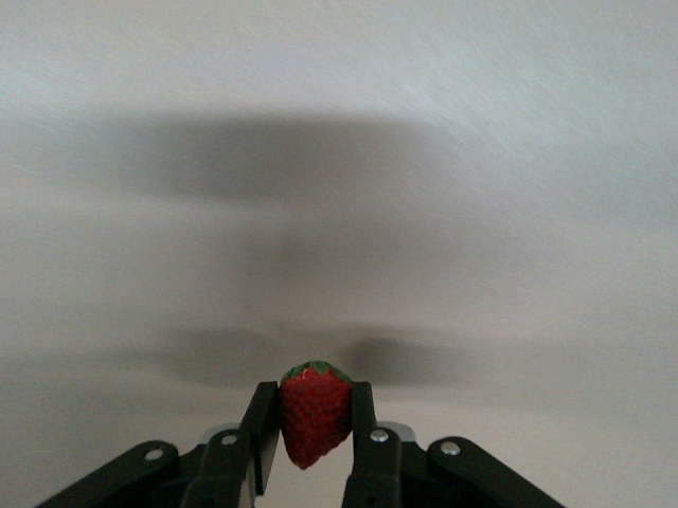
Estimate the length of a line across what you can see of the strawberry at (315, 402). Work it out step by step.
Real size ~ 3.4 cm
Endpoints: (315, 361), (315, 460)
Size in the image = 460 - 361 = 99 px
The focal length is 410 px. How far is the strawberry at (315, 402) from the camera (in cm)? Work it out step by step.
Depth = focal length * real size / size in the image = 410 * 3.4 / 99 = 14.1 cm
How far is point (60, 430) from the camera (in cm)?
20.9
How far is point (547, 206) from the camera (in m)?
0.161
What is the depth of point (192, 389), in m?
0.197
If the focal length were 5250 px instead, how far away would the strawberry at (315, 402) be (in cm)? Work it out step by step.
Depth = focal length * real size / size in the image = 5250 * 3.4 / 99 = 180.3 cm
